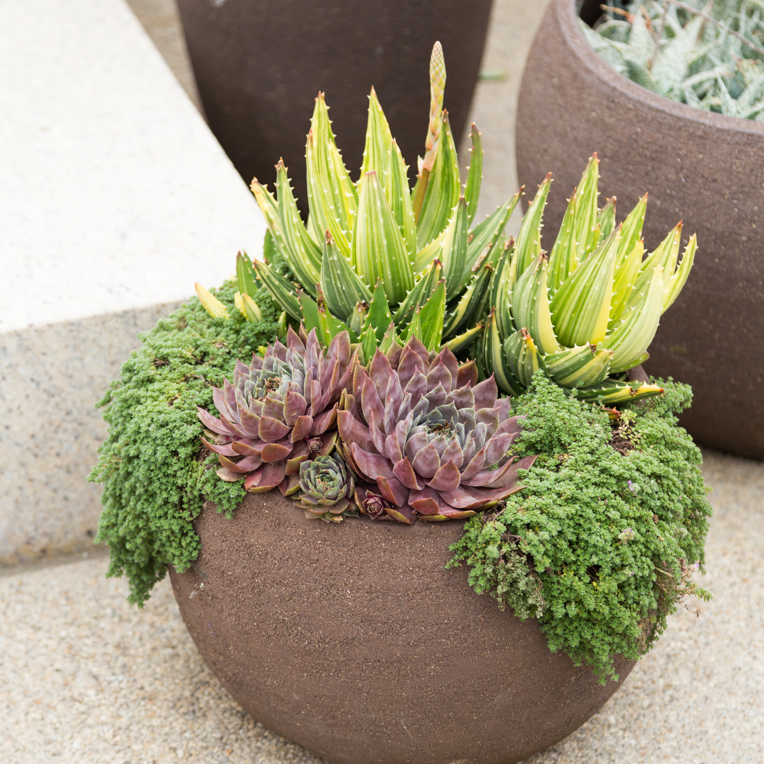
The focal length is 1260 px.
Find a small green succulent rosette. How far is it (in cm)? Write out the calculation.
Position in the image: (326, 489)
Edge pixels: (318, 456), (334, 522)
Size in pixels = √((334 − 318)² + (522 − 456)²) = 68 px
Real size ≈ 5.0 cm
Depth = focal length × real size ÷ size in pixels = 1260 × 5.0 ÷ 68 = 92.6 cm
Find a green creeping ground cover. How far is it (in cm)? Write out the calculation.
Position in the image: (169, 437)
Edge pixels: (130, 600), (224, 284)
Size in pixels = √((224 − 130)² + (600 − 284)²) = 330 px
Real size ≈ 26.9 cm
Depth = focal length × real size ÷ size in pixels = 1260 × 26.9 ÷ 330 = 102.7 cm
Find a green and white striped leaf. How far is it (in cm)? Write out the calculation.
Position in the image: (379, 243)
Edge pixels: (363, 175), (386, 327)
Size in pixels = √((386 − 363)² + (327 − 175)²) = 154 px
Real size ≈ 12.3 cm
Depth = focal length × real size ÷ size in pixels = 1260 × 12.3 ÷ 154 = 100.6 cm
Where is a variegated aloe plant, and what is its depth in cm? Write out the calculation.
Position in the image: (383, 237)
Edge pixels: (248, 306), (518, 191)
Size in pixels = √((518 − 248)² + (306 − 191)²) = 293 px
Real size ≈ 24.3 cm
Depth = focal length × real size ÷ size in pixels = 1260 × 24.3 ÷ 293 = 104.5 cm
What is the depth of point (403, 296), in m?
1.052
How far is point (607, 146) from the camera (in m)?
1.275
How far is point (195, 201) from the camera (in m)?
1.361
